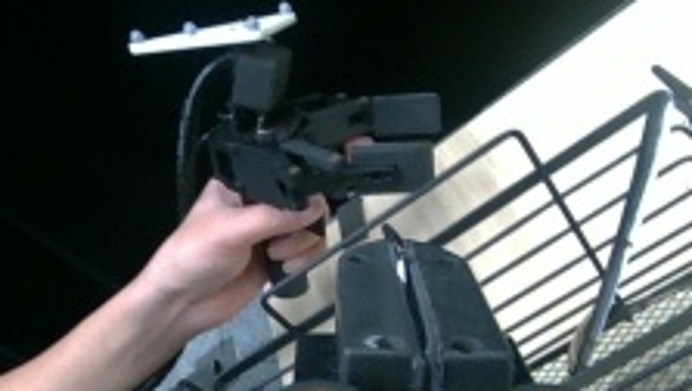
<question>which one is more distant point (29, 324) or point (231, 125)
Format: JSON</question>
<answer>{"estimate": "point (29, 324)"}</answer>
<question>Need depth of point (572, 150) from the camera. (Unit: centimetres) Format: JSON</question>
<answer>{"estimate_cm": 23.7}</answer>
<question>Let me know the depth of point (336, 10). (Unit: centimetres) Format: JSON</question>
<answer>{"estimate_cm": 106.1}</answer>
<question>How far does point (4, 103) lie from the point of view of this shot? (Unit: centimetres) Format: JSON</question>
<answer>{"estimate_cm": 103.6}</answer>
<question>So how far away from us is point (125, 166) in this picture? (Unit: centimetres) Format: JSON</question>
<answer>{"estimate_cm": 114.9}</answer>
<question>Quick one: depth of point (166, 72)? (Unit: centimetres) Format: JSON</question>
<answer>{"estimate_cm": 105.7}</answer>
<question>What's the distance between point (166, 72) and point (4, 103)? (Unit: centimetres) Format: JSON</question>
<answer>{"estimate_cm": 25.2}</answer>
